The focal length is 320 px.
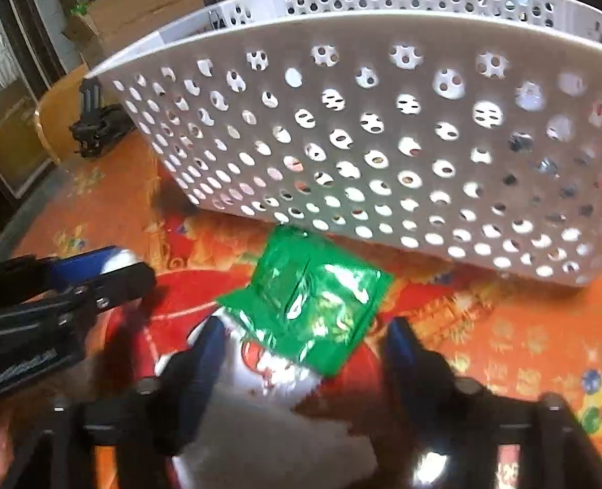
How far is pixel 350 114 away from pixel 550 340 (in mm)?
139

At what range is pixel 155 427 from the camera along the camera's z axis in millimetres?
65

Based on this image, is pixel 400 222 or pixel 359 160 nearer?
pixel 359 160

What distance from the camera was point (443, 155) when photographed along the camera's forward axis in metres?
0.090

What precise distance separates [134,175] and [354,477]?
1.038 feet

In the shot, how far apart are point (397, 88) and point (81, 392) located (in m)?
0.226

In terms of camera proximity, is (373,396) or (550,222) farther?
(373,396)

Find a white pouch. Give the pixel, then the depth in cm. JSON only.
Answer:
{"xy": [269, 447], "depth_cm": 11.6}

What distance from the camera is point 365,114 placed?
0.090 m

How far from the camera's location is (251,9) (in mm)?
227

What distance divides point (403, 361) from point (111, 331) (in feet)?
0.575

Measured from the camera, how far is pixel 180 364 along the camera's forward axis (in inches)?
3.65

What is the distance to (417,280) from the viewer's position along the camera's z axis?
15.3cm

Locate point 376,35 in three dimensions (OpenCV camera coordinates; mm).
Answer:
(19, -53, 66)

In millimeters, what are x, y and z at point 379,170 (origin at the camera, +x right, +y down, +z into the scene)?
(28, -26, 108)

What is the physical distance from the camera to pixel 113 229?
240mm

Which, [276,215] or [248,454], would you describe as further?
[276,215]

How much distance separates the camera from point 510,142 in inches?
2.93
